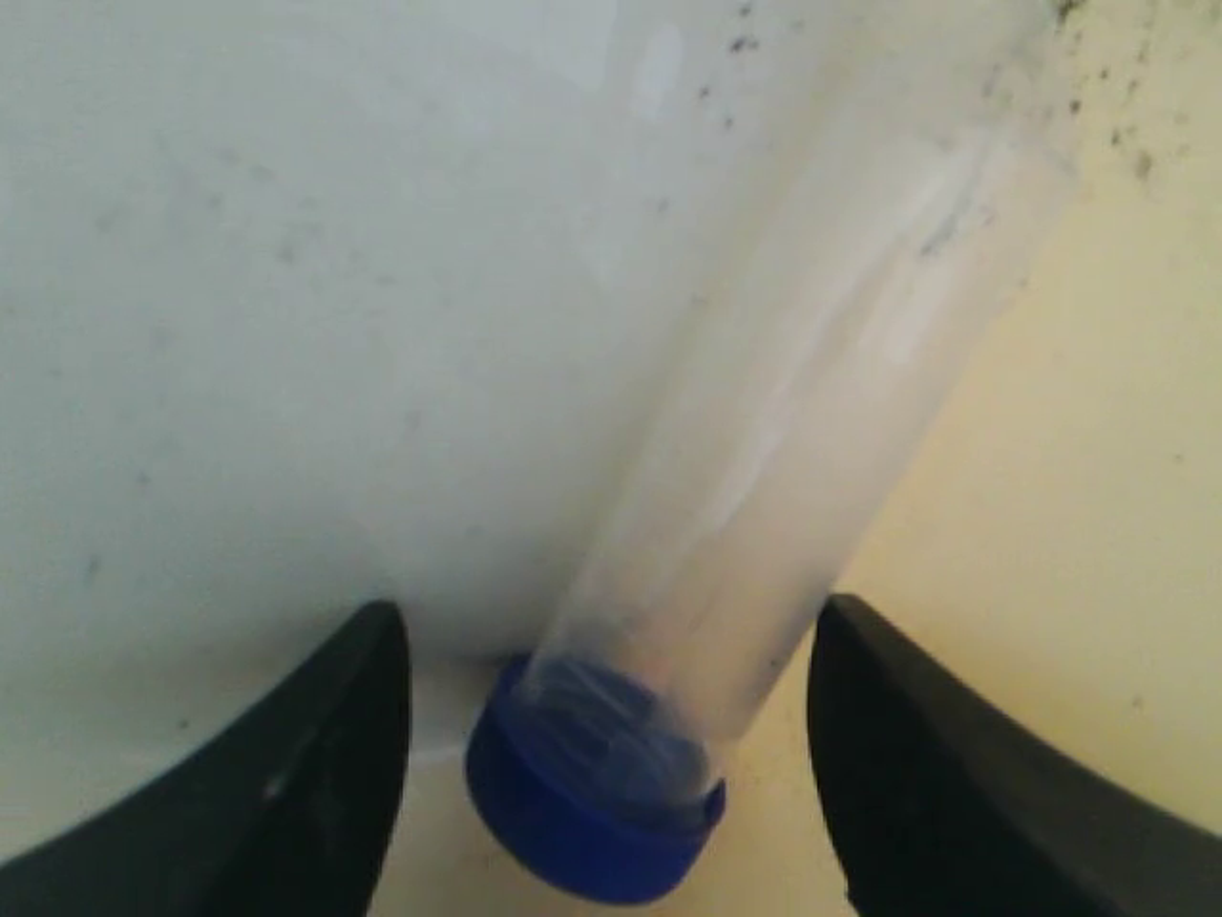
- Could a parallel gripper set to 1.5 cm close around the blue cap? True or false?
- false
